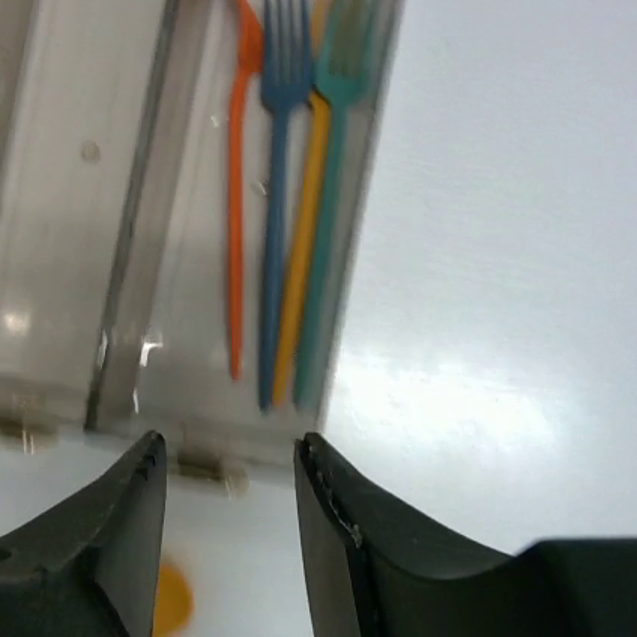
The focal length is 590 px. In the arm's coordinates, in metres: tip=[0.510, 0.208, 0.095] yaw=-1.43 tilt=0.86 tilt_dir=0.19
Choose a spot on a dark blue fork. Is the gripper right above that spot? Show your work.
Dark blue fork: at (286, 66)
Where the gripper would land: (249, 411)
Gap right in the picture: about 0.018 m
Gap up in the picture: about 0.143 m
Picture right, in the arm's axes = (cos(yaw), sin(yaw)) = (cos(-1.43), sin(-1.43)) = (0.140, -0.990)
Picture up, in the arm's axes = (-sin(yaw), cos(yaw)) = (0.990, 0.140)
Move = gap right * picture right + gap up * picture up = 0.018 * (0.140, -0.990) + 0.143 * (0.990, 0.140) = (0.144, 0.002) m
New position = tip + move = (0.510, 0.208) + (0.144, 0.002) = (0.654, 0.210) m
Distance to move = sqrt(0.144^2 + 0.002^2) = 0.144 m
Lined up (within 0.02 m)? 0.144 >= 0.02, so no
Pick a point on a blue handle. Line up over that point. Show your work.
Blue handle: at (272, 281)
Where the gripper would land: (249, 411)
Gap right in the picture: about 0.011 m
Gap up in the picture: about 0.055 m
Picture right, in the arm's axes = (cos(yaw), sin(yaw)) = (cos(-1.43), sin(-1.43)) = (0.140, -0.990)
Picture up, in the arm's axes = (-sin(yaw), cos(yaw)) = (0.990, 0.140)
Move = gap right * picture right + gap up * picture up = 0.011 * (0.140, -0.990) + 0.055 * (0.990, 0.140) = (0.056, -0.003) m
New position = tip + move = (0.510, 0.208) + (0.056, -0.003) = (0.566, 0.205) m
Distance to move = sqrt(0.056^2 + (-0.003)^2) = 0.056 m
Already lined up (within 0.02 m)? 0.056 >= 0.02, so no
